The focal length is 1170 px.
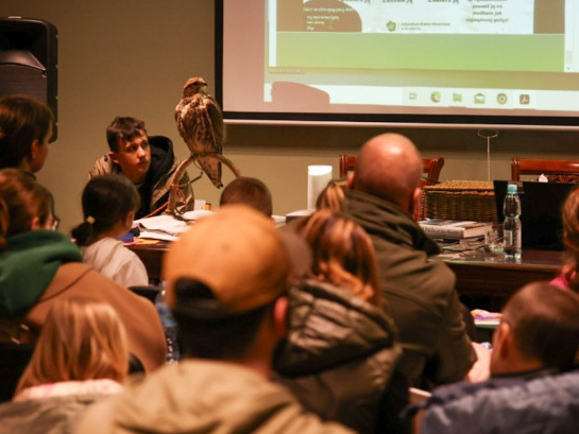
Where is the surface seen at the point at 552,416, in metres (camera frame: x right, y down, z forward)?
(0.42, 0.32, 1.86)

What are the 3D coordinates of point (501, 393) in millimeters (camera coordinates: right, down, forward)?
(344, 286, 1895)

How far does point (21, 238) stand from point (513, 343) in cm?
133

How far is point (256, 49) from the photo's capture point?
21.3ft

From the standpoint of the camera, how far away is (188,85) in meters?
4.83

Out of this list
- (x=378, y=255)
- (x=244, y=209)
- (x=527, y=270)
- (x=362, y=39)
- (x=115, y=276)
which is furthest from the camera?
(x=362, y=39)

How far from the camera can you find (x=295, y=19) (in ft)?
21.0

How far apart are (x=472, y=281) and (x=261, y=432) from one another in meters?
3.02

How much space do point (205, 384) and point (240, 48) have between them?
17.4 feet

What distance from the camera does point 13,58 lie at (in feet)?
19.5

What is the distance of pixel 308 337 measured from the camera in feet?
6.51

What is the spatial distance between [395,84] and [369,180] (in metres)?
3.36

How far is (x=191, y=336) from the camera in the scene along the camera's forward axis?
4.80ft

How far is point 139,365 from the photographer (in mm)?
2810

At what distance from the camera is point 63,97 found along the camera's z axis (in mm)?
7148

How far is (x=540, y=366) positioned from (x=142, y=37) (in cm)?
524

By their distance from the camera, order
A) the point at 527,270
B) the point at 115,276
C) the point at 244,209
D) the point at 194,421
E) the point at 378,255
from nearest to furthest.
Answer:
1. the point at 194,421
2. the point at 244,209
3. the point at 378,255
4. the point at 115,276
5. the point at 527,270

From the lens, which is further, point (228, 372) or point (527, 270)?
point (527, 270)

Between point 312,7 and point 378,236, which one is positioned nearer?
point 378,236

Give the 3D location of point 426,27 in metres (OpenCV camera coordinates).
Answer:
(0.72, -1.00, 6.13)

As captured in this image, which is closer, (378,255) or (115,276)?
(378,255)

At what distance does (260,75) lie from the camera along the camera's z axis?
651 cm

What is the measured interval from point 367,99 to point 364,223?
3.59 metres
